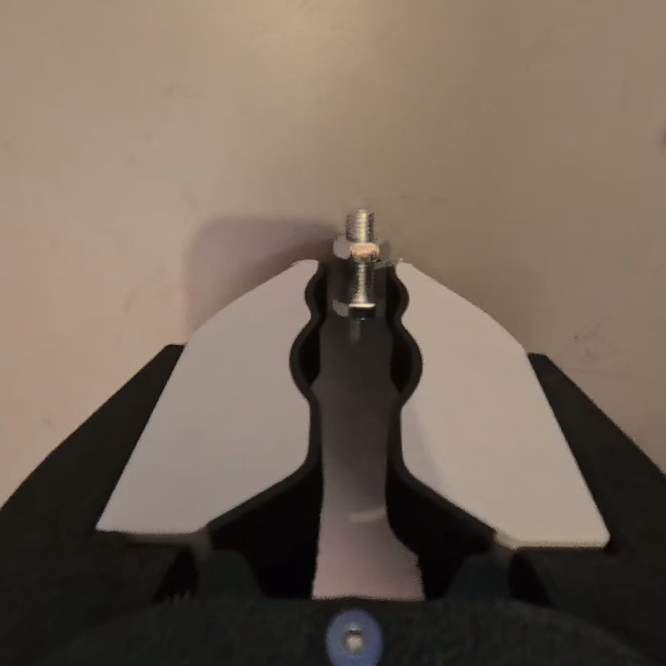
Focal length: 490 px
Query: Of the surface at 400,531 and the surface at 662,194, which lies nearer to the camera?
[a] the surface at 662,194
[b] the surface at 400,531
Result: b
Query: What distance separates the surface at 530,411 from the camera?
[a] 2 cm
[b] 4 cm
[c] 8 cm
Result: c
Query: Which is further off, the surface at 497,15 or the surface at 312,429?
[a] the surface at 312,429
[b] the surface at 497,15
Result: b
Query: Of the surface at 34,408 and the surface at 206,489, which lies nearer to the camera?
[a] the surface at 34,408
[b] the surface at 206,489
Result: b
